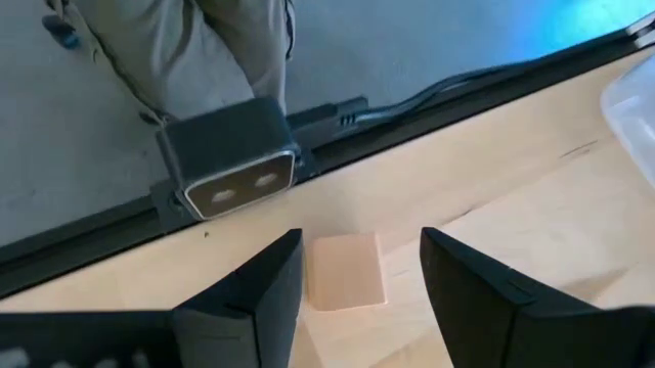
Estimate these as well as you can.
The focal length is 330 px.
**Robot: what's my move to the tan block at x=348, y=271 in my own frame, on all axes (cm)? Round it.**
Measured from the fingertips in the gripper frame, the tan block at x=348, y=271 lies 0 centimeters to the left, 3 centimeters down and 2 centimeters forward.

